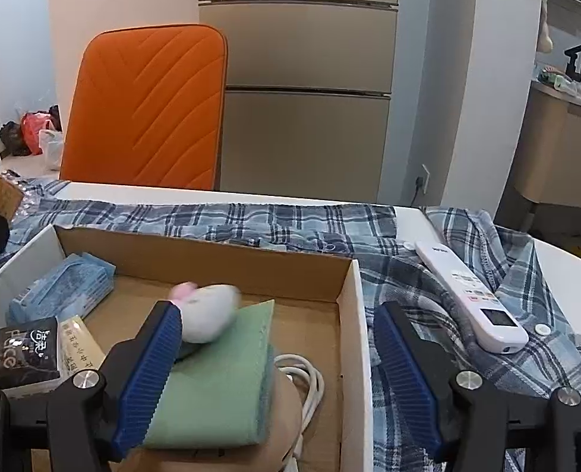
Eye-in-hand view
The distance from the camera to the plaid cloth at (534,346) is 19.1 centimeters.
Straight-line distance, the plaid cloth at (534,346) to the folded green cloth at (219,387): 19.4 centimeters.
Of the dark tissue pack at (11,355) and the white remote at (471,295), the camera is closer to the dark tissue pack.
